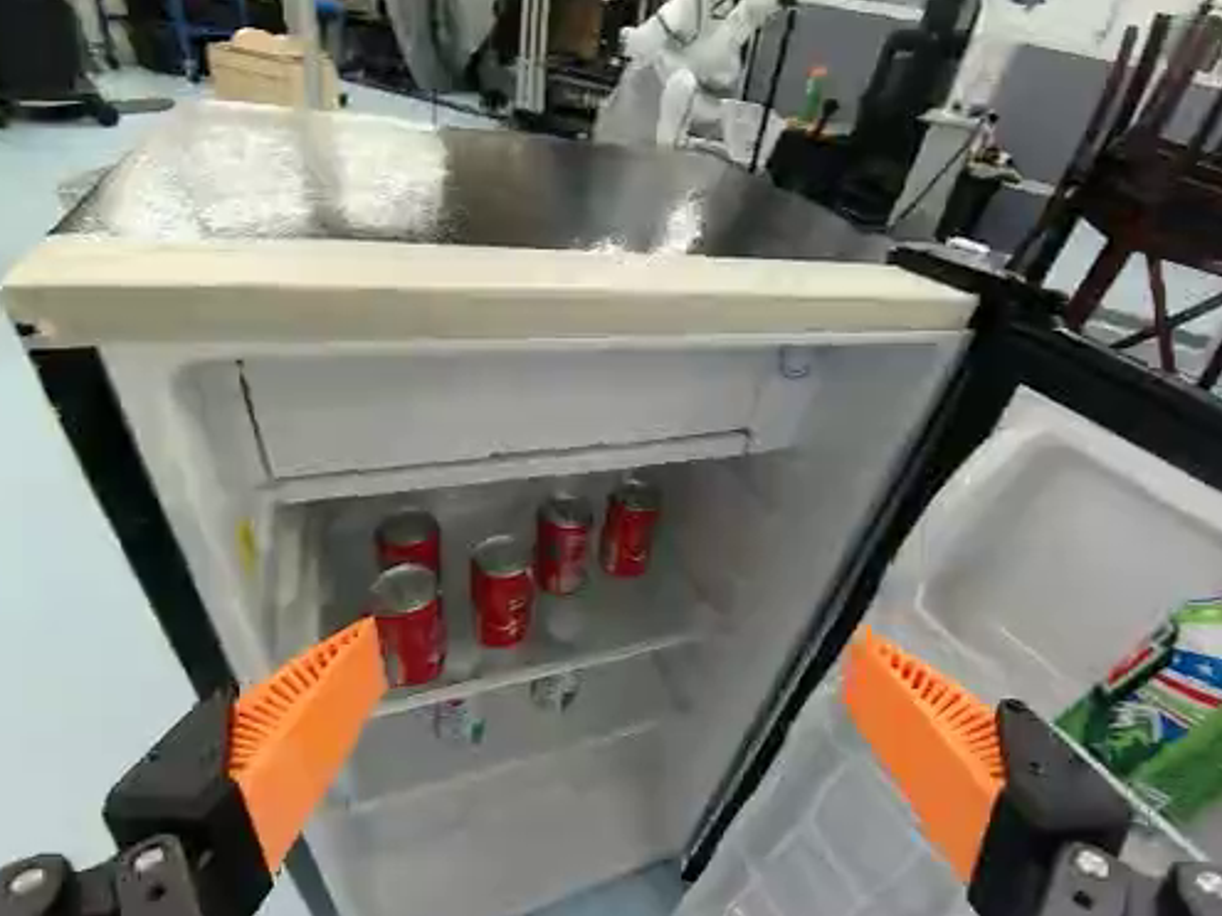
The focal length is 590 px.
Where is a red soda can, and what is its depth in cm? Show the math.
Location: (564, 522)
Edges: (564, 492), (564, 593)
Apparent span = 593 - 492 = 101 px
True span ≈ 10.7 cm
Depth = focal length * true span / apparent span = 590 * 10.7 / 101 = 62.5 cm
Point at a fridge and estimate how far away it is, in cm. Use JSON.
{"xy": [307, 327], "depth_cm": 21.7}
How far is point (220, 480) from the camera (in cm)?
28.0
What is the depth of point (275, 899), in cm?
72.4
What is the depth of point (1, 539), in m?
1.081
